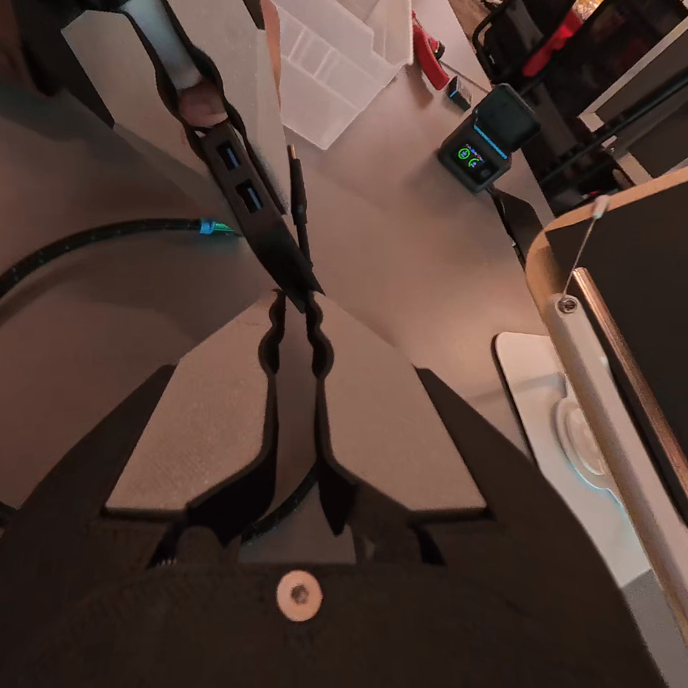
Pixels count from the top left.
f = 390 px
depth reading for the surface at (x=530, y=85) ... 1571 millimeters
distance camera to the surface at (x=370, y=49) ... 274 millimeters
dist the surface at (x=283, y=230) to the surface at (x=18, y=496) ... 149 millimeters
depth of the surface at (x=283, y=230) ... 125 millimeters
